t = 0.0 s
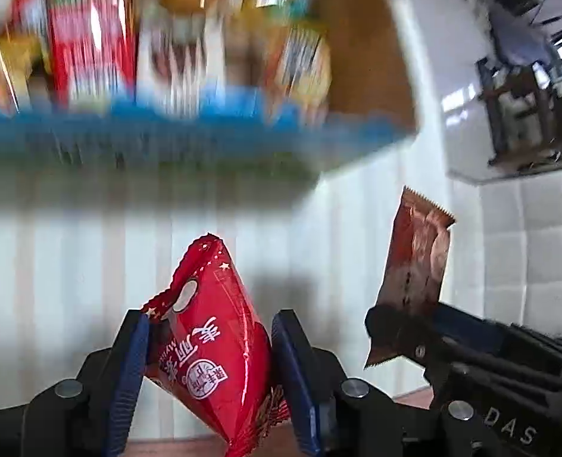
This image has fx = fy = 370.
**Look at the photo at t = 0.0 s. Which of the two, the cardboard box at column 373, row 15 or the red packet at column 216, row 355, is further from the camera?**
The cardboard box

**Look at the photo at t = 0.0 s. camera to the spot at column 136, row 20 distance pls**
Roughly 20.0 cm

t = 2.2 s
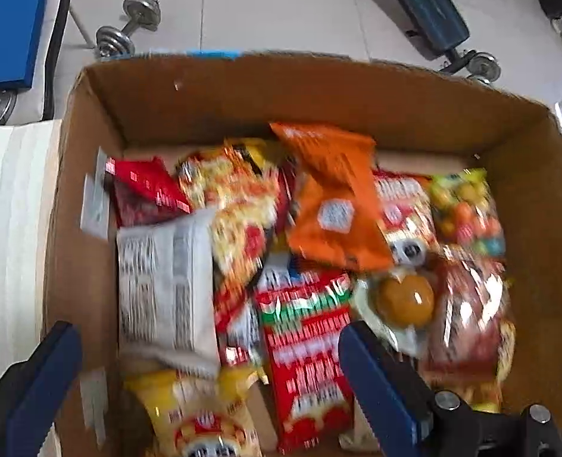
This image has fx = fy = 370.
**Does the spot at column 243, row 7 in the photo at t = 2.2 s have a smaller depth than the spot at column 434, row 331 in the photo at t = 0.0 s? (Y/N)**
N

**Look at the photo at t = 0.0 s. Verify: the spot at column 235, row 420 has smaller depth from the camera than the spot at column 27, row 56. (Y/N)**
Y

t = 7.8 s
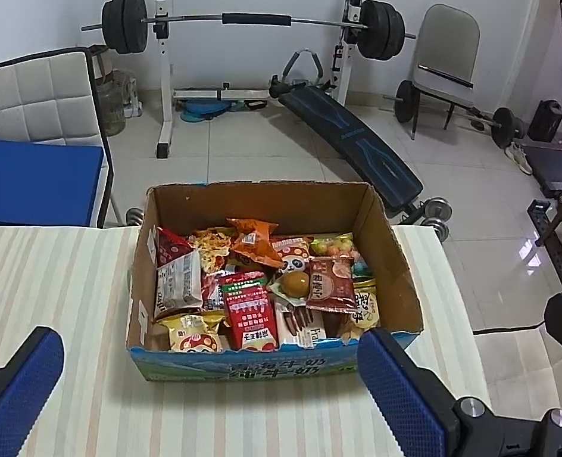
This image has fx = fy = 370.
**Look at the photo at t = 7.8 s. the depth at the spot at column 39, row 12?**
Roughly 108.1 cm

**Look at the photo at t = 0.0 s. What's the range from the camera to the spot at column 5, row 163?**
Roughly 17.4 cm

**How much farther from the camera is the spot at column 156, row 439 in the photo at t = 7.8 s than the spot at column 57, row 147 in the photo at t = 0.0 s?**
22.1 cm

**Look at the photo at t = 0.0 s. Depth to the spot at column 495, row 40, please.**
Roughly 187.2 cm

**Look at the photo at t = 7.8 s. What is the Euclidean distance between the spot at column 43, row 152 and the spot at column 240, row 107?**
Roughly 144.2 cm

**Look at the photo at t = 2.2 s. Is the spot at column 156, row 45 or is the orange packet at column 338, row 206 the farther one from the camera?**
The spot at column 156, row 45

